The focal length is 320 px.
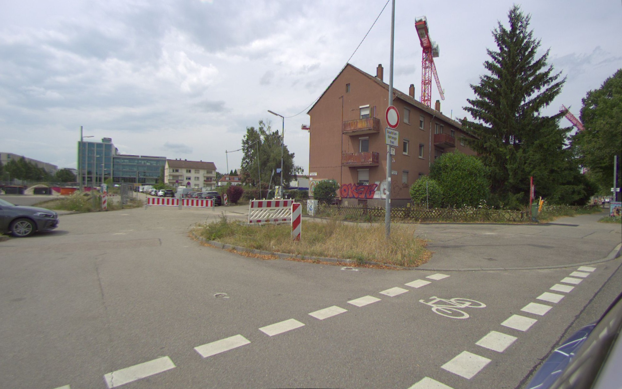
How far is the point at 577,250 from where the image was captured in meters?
8.43

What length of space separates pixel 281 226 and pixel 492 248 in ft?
19.3

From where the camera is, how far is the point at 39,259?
23.6 ft

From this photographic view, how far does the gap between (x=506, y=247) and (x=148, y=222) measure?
14764mm

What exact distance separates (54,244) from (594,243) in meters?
15.4

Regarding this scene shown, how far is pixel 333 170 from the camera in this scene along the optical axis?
3107 cm

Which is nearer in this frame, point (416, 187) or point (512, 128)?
point (416, 187)

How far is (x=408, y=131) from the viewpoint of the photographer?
1144 inches

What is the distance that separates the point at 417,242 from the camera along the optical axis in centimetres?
850

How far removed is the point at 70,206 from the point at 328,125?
2236 centimetres

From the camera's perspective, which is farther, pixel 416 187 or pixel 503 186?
pixel 503 186

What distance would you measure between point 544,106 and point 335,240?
3032 centimetres

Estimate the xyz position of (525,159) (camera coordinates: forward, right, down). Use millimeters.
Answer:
(28139, 19157, -2677)

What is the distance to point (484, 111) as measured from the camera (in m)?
28.0

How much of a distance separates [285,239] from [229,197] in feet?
96.0

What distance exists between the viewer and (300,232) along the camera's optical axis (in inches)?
415

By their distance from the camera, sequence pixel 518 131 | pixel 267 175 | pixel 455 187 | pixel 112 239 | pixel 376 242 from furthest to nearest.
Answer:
1. pixel 267 175
2. pixel 518 131
3. pixel 455 187
4. pixel 112 239
5. pixel 376 242

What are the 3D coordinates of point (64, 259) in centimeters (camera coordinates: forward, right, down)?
(731, -551, 150)

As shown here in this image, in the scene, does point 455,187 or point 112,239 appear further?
point 455,187

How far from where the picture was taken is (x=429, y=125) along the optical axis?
1279 inches

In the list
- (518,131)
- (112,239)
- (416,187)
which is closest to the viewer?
(112,239)

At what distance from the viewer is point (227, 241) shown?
9.05 metres

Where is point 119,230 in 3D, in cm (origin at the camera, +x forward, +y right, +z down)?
(1262, -734, 151)
